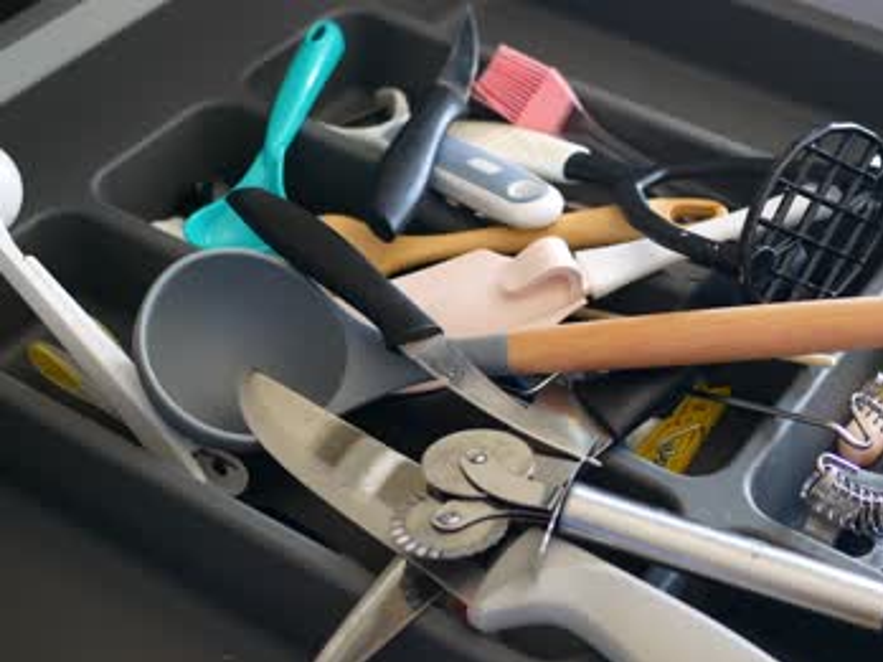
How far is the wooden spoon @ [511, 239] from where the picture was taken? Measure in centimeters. 100.7
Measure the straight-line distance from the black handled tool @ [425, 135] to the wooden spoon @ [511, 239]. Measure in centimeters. 6.7
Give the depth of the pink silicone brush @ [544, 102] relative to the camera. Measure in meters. 1.080
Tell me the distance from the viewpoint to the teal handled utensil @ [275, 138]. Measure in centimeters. 103.3
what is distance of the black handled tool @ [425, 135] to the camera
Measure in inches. 40.5
